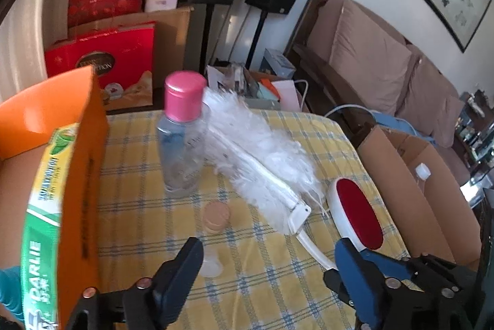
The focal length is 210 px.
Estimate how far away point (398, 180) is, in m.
0.288
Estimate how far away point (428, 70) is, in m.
0.917
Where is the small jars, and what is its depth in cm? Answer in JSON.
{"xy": [216, 218], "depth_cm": 17.0}
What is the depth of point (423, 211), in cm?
24.2
